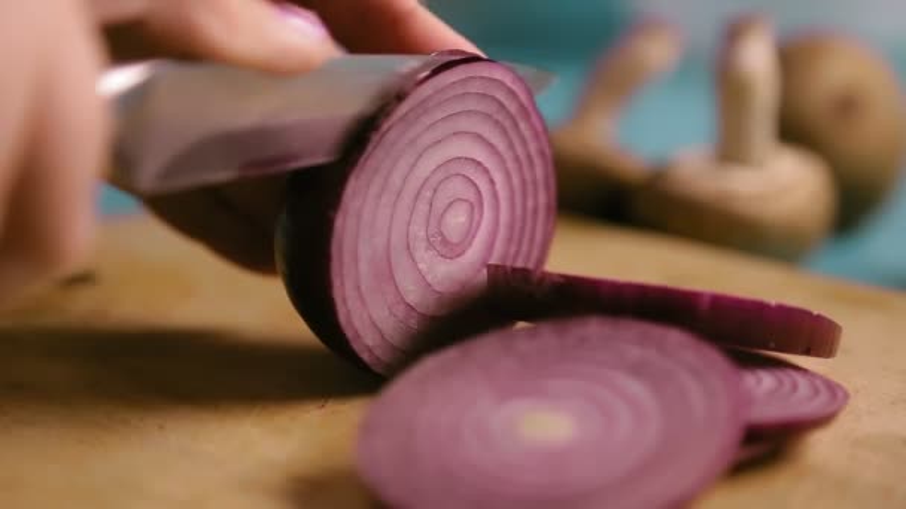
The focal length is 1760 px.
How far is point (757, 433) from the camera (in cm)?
35.3
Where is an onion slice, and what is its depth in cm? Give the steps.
Pixel: (663, 308)
Opposite edges: (490, 285), (839, 335)
Apparent size = √((839 - 490)² + (335 - 285)²) = 353 px
Physical size ≈ 7.4 cm
Distance = focal length × physical size / apparent size = 1760 × 7.4 / 353 = 36.9 cm
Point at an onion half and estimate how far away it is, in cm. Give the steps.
Pixel: (420, 210)
Opposite edges: (316, 332), (525, 85)
Apparent size = √((525 - 316)² + (332 - 85)²) = 324 px
Physical size ≈ 7.1 cm
Distance = focal length × physical size / apparent size = 1760 × 7.1 / 324 = 38.6 cm
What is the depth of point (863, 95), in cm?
64.7
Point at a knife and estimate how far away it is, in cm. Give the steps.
Pixel: (245, 118)
Opposite edges: (115, 136), (549, 73)
Apparent size = √((549 - 115)² + (136 - 73)²) = 439 px
Physical size ≈ 8.9 cm
Distance = focal length × physical size / apparent size = 1760 × 8.9 / 439 = 35.7 cm
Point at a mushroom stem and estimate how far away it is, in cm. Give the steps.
Pixel: (748, 93)
Opposite edges: (745, 164), (753, 15)
Apparent size = √((753 - 745)² + (164 - 15)²) = 149 px
Physical size ≈ 4.7 cm
Distance = focal length × physical size / apparent size = 1760 × 4.7 / 149 = 55.5 cm
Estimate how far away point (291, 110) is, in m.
0.36
